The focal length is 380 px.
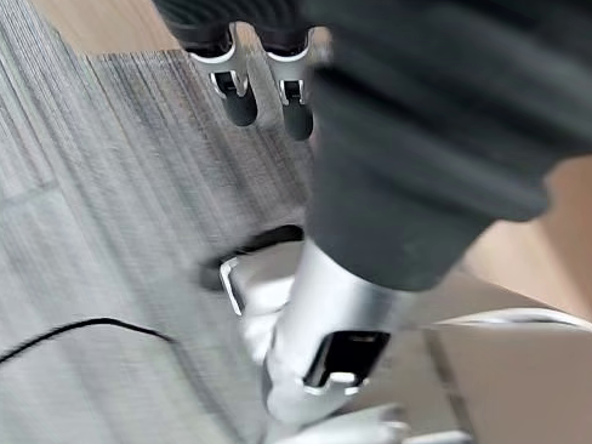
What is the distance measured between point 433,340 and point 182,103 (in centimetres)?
56.0

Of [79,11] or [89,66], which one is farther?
[89,66]

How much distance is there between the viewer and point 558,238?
555mm

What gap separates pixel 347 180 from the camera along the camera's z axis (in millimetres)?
63

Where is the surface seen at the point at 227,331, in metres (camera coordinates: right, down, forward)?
(-0.103, 0.168, 0.586)

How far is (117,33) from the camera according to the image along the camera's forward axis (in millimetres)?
541

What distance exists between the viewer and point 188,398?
574mm

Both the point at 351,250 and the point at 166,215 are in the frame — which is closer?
the point at 351,250

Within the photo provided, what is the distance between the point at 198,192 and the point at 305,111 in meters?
0.468

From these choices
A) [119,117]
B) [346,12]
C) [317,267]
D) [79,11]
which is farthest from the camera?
[119,117]

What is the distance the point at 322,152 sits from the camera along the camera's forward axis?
0.064m

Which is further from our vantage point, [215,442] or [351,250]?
[215,442]

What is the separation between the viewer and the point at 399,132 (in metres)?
0.055

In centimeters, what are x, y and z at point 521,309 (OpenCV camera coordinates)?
(11.7, 4.6, 18.9)

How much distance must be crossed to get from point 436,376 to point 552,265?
514mm

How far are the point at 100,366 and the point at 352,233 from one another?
0.621m

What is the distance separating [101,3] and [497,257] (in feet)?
2.064

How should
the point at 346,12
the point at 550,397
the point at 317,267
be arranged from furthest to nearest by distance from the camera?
the point at 550,397
the point at 317,267
the point at 346,12

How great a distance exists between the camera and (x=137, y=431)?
56.6 centimetres

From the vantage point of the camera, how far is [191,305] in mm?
588

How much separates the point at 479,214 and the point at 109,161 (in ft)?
2.084

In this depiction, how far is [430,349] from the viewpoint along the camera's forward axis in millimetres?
174

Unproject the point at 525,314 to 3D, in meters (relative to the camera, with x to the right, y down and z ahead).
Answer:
(0.117, 0.047, 0.185)
